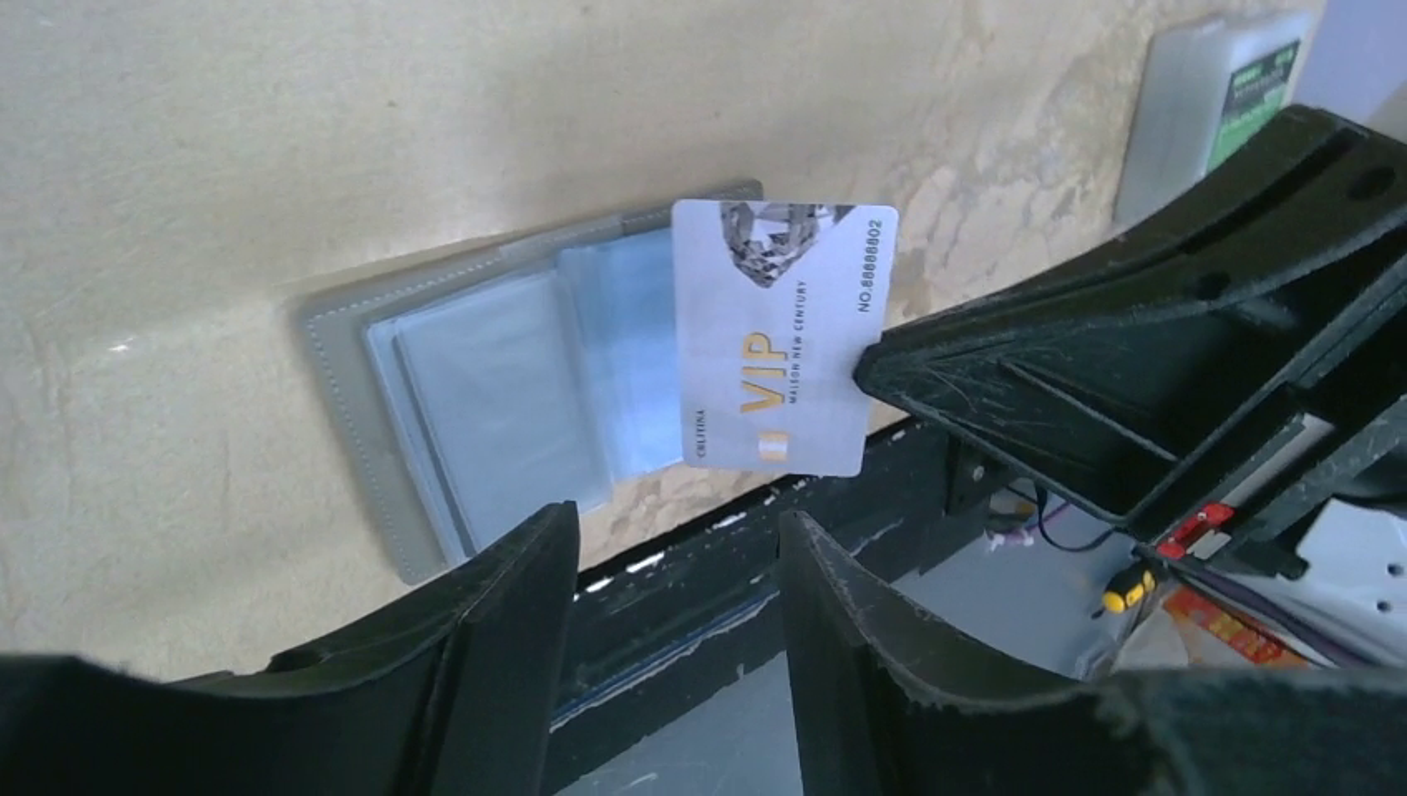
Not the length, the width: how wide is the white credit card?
5.2 centimeters

